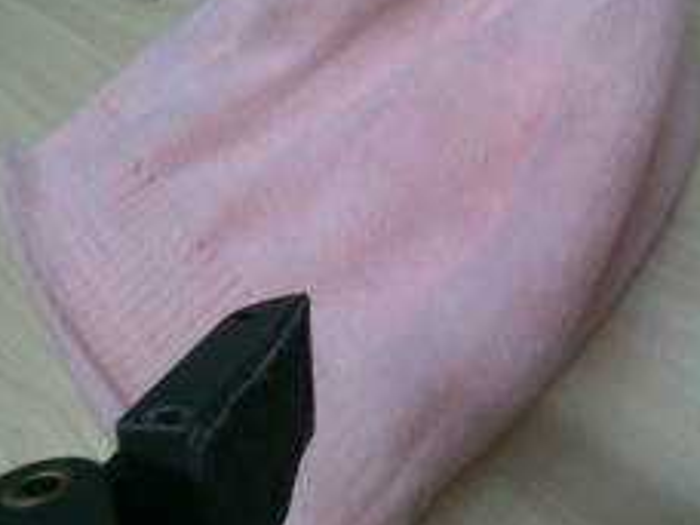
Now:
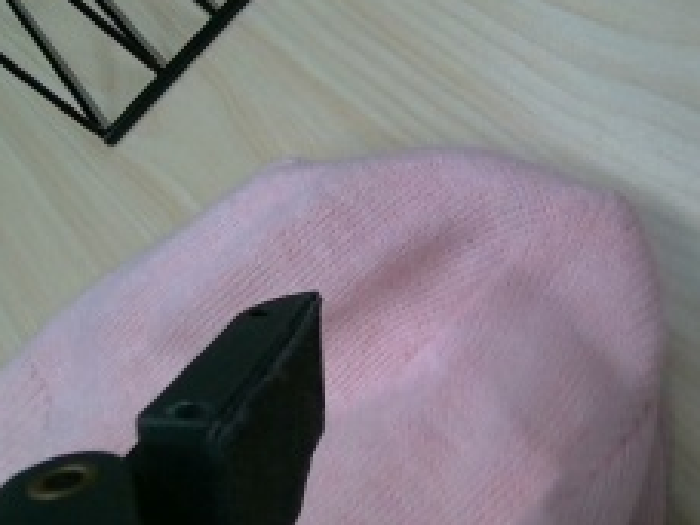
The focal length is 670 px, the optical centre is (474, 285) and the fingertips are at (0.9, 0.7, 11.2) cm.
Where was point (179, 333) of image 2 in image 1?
[269, 18]
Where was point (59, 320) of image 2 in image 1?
[134, 64]
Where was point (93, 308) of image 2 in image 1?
[171, 40]
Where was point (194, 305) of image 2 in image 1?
out of view
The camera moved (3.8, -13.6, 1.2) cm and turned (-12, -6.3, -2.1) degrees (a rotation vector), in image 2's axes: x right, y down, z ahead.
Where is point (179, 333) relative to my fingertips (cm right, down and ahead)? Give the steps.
Match in image 1: (269, 18)
Lens distortion: small
Corrected for the turn = (269, 18) rotated by (12, 6.3, 2.1) degrees = (342, -159)
Disparity in y = -159 - 333 = -492 px
Pixels from centre = -159 - 285 = -444 px
Depth = (focal length × move down - pixels from centre × move ahead) / disparity = (670 × (-13.6) - (-444) × 1.2) / (-492) = (-9112 - (-532.8)) / (-492) = -8579.2 / (-492) = 17.4 cm
Right of the camera = (x - centre x) × depth / focal length = (179 - 474) × 17.4 / 670 = -7.7 cm
Down from the camera = (y - centre y) × depth / focal length = (333 - 285) × 17.4 / 670 = 1.2 cm
From the fingertips = (right, down, depth) - fingertips = (-7.7, 1.2, 17.4) - (0.9, 0.7, 11.2) = (-8.6, 0.5, 6.2) cm
If I closed now, would that point be between the fingertips? no
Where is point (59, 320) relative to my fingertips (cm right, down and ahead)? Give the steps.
Match in image 1: (134, 64)
Lens distortion: small
Corrected for the turn = (134, 64) rotated by (12, 6.3, 2.1) degrees = (206, -102)
Disparity in y = -102 - 320 = -422 px
Pixels from centre = -102 - 285 = -387 px
Depth = (focal length × move down - pixels from centre × move ahead) / disparity = (670 × (-13.6) - (-387) × 1.2) / (-422) = (-9112 - (-464.4)) / (-422) = -8647.6 / (-422) = 20.5 cm
Right of the camera = (x - centre x) × depth / focal length = (59 - 474) × 20.5 / 670 = -12.7 cm
Down from the camera = (y - centre y) × depth / focal length = (320 - 285) × 20.5 / 670 = 1.1 cm
From the fingertips = (right, down, depth) - fingertips = (-12.7, 1.1, 20.5) - (0.9, 0.7, 11.2) = (-13.6, 0.4, 9.3) cm
If I closed now, would that point be between the fingertips? no
